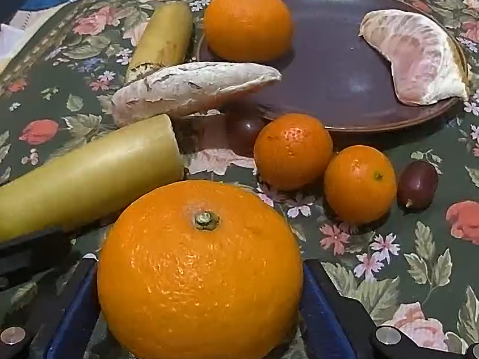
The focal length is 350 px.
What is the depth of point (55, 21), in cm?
42.8
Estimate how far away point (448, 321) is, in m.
0.101
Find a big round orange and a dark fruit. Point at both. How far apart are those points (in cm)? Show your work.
Big round orange: pixel (200, 268), depth ≈ 8.8 cm
Dark fruit: pixel (417, 184), depth ≈ 13.7 cm
Offset across the image ≈ 10.2 cm
Depth offset = 13.7 - 8.8 = 4.9 cm
Straight-line distance = sqrt(offset across the image^2 + depth offset^2) = sqrt(10.2^2 + 4.9^2) = 11.3 cm
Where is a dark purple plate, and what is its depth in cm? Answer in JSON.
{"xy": [338, 81], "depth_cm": 21.2}
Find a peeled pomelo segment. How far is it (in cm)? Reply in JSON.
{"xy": [427, 68], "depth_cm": 17.2}
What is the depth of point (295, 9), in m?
0.271
